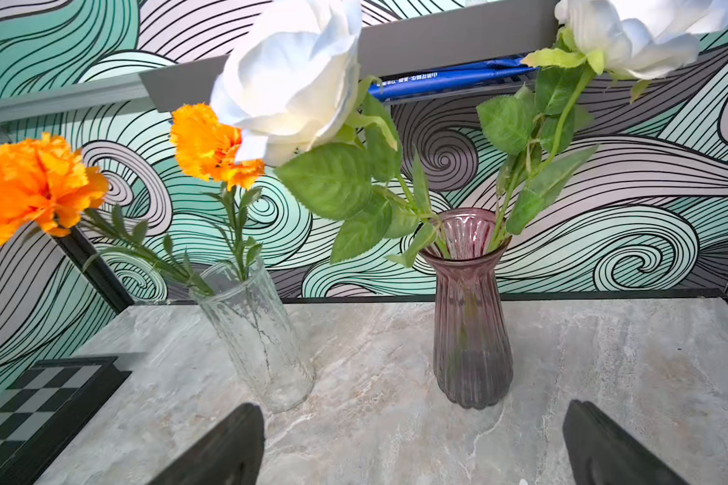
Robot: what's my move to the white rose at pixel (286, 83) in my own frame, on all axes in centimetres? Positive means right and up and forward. -5.5, 8.4, 8.8
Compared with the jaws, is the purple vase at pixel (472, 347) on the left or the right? right
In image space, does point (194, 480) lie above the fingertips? no
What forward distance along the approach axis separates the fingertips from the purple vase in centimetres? 19.7
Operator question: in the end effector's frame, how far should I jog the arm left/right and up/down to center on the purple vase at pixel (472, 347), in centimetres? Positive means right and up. 6.7, -16.4
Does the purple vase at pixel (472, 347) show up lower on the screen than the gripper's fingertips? no
